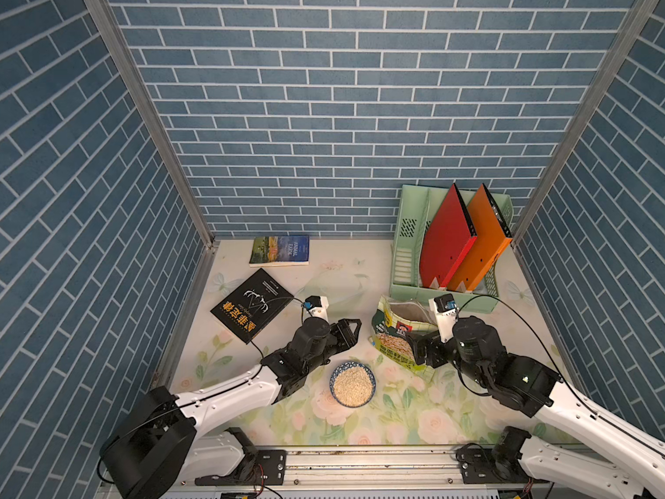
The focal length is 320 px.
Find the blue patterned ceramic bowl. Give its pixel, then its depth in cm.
(352, 384), 81.0 cm
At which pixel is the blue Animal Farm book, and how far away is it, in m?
(266, 250), 1.184 m
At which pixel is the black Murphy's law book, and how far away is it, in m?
(247, 310), 0.987 m
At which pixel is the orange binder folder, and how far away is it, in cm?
(490, 229), 85.1 cm
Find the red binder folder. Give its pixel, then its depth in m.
(453, 227), 0.829 m
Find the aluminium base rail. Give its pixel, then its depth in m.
(322, 485), 0.733 m
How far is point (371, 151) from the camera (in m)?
0.990
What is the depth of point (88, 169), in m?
0.690
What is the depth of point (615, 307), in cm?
80.4
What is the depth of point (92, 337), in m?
0.702
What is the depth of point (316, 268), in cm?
114.0
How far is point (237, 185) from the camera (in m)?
1.088
